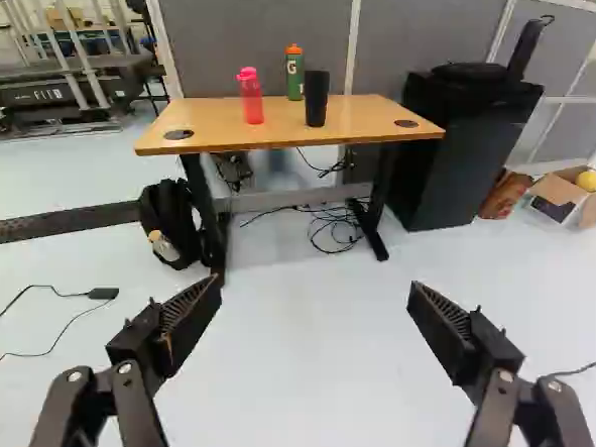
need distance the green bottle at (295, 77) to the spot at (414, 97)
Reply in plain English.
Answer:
The direct distance between the green bottle at (295, 77) and the spot at (414, 97) works out to 65.4 centimetres.
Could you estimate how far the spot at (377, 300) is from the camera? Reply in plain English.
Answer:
The distance between the lens and the spot at (377, 300) is 109.3 centimetres.
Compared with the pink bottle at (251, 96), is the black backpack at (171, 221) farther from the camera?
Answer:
yes
